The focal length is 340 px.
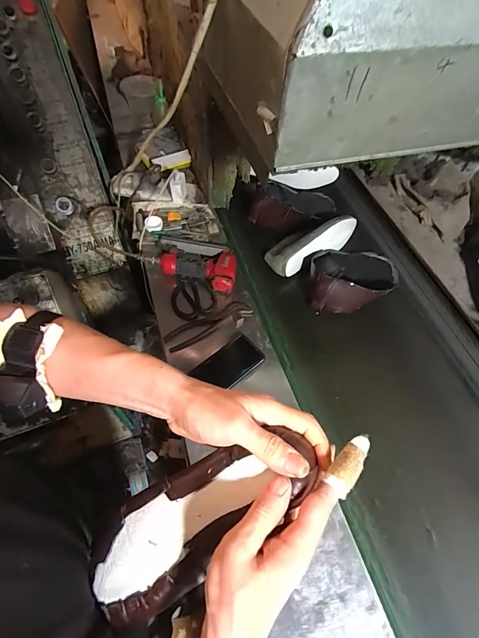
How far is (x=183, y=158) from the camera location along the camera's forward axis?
52.56 inches

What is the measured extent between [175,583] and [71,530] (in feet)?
0.413

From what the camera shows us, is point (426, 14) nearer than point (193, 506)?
No

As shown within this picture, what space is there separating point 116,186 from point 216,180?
0.357 metres

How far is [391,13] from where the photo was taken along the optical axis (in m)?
0.342

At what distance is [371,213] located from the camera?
1219mm

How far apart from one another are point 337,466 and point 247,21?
1.734 ft

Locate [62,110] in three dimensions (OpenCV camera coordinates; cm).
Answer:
(-64.5, -75.8, 123.5)

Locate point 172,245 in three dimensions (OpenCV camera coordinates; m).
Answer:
(-0.181, -0.198, 0.923)

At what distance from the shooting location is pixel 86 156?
1.258 metres

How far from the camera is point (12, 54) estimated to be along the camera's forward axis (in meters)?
1.077

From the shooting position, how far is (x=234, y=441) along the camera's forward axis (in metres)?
0.282

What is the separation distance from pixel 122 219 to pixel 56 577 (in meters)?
1.133

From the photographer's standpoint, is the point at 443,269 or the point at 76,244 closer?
the point at 443,269

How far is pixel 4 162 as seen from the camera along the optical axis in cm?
98.0

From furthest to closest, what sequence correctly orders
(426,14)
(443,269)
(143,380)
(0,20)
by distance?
(0,20)
(443,269)
(426,14)
(143,380)

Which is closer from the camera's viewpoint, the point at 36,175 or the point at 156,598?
the point at 156,598

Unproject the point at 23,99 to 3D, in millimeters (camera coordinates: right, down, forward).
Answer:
(-691, -703, 1082)

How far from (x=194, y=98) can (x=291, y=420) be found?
1177 millimetres

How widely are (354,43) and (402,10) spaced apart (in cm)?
5.8

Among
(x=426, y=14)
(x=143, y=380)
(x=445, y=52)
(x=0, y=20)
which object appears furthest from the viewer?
(x=0, y=20)

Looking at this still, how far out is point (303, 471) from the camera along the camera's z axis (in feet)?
0.890

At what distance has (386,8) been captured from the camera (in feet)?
1.105
